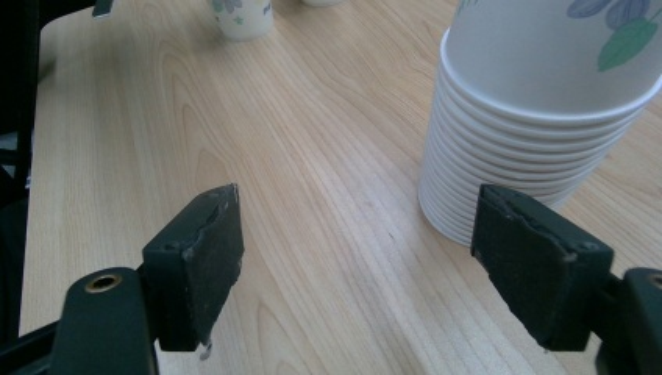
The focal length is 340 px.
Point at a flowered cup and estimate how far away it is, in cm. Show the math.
Location: (244, 16)
Edge pixels: (217, 20), (272, 20)
Size in pixels = 272 − 217 = 55 px
Real size ≈ 5.1 cm
Distance = focal length × real size ÷ size in pixels = 340 × 5.1 ÷ 55 = 31.5 cm
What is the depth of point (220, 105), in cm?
27.7
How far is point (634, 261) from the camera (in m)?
0.168
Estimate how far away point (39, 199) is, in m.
0.241
